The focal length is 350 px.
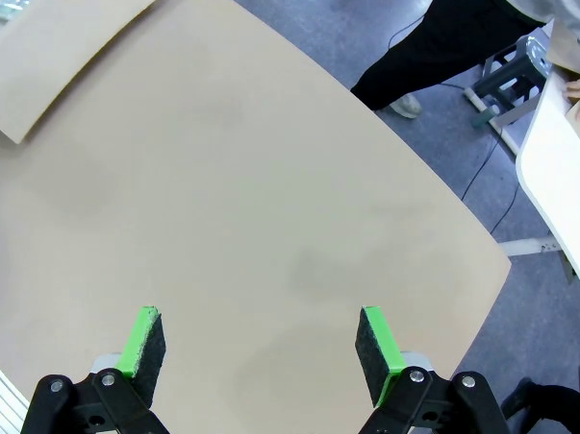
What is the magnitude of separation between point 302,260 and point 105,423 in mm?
333

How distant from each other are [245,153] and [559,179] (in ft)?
2.071

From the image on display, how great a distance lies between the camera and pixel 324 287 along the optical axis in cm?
40.8

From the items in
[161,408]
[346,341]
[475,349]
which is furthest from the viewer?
[475,349]

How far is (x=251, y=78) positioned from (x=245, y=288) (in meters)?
0.265

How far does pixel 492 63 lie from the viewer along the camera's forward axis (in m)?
1.708

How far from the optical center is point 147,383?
0.103 metres

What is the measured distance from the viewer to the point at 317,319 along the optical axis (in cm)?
39.9

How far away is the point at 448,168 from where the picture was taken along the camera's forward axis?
1546mm

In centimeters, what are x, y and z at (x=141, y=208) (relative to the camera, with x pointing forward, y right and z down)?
(37.3, -16.9, -1.0)

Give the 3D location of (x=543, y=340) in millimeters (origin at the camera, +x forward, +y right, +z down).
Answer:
(1517, 1457, 691)

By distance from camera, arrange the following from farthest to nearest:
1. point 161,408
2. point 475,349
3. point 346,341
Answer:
point 475,349, point 346,341, point 161,408

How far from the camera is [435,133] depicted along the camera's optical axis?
1.562 metres

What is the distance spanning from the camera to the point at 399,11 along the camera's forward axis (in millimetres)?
1714

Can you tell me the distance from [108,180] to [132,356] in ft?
1.062

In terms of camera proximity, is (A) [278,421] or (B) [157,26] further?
(B) [157,26]

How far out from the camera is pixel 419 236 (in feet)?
1.470

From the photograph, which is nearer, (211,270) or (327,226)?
(211,270)

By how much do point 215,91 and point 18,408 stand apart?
1.602 feet

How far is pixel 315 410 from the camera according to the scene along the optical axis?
14.94 inches

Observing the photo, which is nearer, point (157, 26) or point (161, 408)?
point (161, 408)

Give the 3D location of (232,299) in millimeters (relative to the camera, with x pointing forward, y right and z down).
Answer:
(382, -65, 93)

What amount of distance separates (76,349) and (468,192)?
1688 mm
